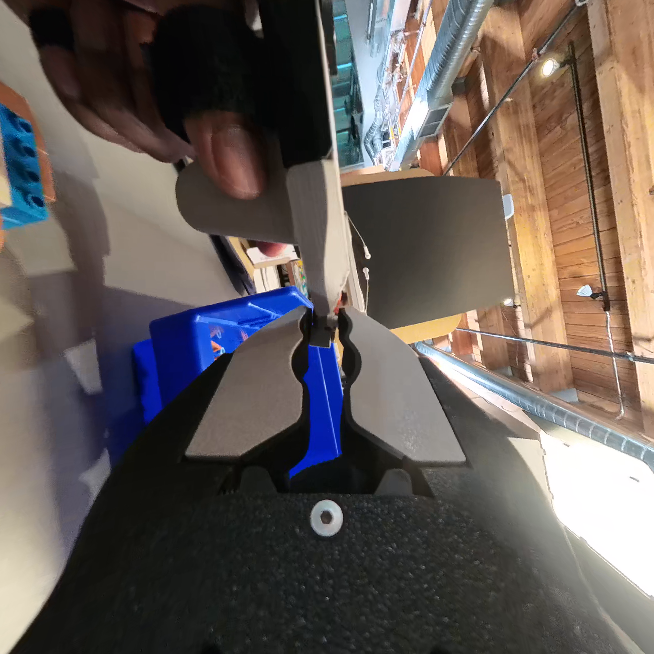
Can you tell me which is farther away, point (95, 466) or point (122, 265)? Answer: Point (122, 265).
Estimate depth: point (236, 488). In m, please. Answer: 0.062 metres.
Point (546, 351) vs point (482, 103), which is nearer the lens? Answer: Point (546, 351).
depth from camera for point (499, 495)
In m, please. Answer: 0.058 metres.
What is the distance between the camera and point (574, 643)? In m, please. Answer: 0.038 metres.
